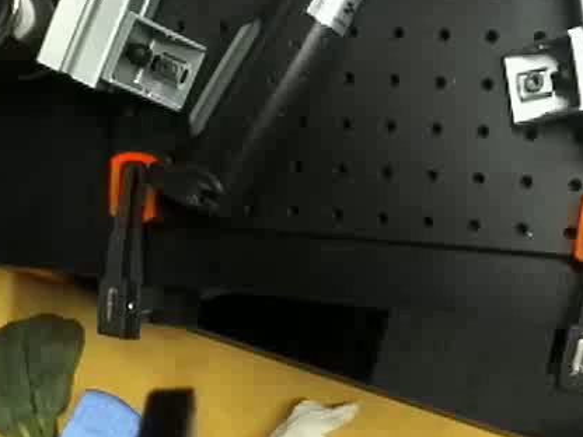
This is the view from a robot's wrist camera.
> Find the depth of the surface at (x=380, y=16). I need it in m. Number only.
0.607
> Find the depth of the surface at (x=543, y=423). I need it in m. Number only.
1.543
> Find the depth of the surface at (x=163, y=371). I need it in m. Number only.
0.809
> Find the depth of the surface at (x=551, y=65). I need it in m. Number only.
0.573
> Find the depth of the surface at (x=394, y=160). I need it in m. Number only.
0.609
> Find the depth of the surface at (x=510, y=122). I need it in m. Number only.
0.587
